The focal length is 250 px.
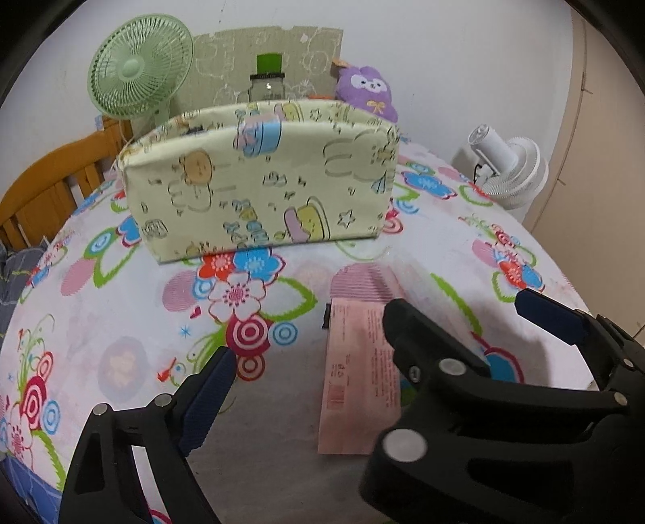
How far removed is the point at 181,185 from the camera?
0.129 m

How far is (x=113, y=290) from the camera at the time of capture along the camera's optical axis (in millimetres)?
153

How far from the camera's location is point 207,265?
0.585ft

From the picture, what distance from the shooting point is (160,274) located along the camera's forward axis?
16.9 cm

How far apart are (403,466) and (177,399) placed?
0.241 ft

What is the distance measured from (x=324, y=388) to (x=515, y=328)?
15.7cm

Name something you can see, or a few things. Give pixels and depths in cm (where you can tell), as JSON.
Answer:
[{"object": "flat pink packet", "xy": [358, 382], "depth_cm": 11.5}, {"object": "pale yellow fabric box", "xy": [258, 181], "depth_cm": 14.5}, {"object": "green desk fan", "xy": [141, 67]}, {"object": "wooden chair", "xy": [53, 189]}]

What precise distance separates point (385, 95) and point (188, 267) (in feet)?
1.825

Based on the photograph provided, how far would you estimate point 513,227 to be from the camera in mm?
263

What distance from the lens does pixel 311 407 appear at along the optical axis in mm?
115

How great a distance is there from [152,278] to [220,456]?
0.472ft

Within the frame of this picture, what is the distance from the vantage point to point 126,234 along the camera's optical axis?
0.204 meters

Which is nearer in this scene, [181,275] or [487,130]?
[181,275]

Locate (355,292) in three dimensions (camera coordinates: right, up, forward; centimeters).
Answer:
(2.1, -0.7, 16.8)

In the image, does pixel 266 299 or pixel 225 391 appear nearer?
pixel 225 391

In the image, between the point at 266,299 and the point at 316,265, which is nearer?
the point at 266,299

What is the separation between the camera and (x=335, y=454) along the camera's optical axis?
9.9cm

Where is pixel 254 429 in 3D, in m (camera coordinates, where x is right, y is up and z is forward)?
(-0.035, -0.073, 0.105)
